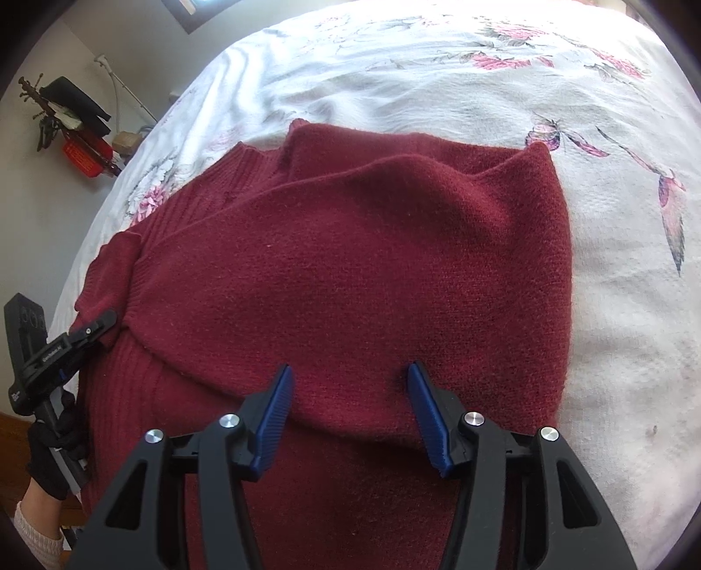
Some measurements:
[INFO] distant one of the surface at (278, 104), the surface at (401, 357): the surface at (278, 104)
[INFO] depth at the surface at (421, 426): 87 millimetres
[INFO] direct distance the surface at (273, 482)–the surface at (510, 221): 185 millimetres
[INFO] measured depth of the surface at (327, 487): 105 millimetres
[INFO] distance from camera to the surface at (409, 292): 125 millimetres
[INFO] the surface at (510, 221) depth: 118 millimetres
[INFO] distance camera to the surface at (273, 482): 113 millimetres
